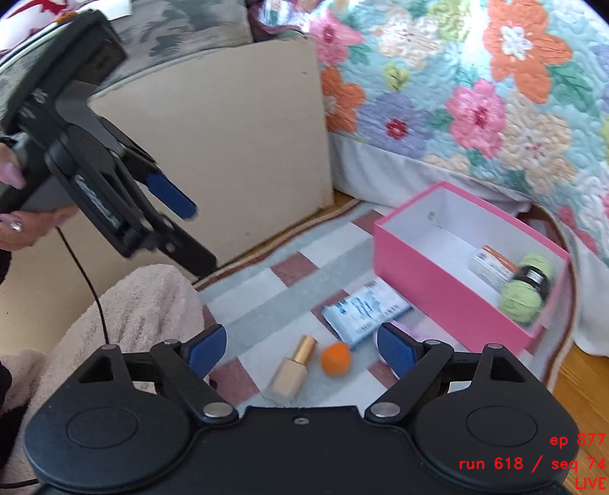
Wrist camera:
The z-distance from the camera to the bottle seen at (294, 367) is 35.2 cm.
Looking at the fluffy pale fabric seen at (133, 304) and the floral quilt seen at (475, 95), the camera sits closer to the fluffy pale fabric.
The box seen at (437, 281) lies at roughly 35.5 cm from the camera.
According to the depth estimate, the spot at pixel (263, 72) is 39.6 cm from the camera.
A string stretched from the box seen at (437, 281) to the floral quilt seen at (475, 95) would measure 37.0 cm.
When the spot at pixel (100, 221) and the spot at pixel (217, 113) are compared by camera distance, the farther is the spot at pixel (217, 113).
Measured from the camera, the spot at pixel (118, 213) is 10.9 cm away.
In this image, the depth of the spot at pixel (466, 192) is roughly 44.9 cm.
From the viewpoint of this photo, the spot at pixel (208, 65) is 34.2 cm away.
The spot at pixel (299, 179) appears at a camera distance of 56.9 cm.
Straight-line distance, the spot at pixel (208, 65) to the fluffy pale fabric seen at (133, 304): 36.5 cm.
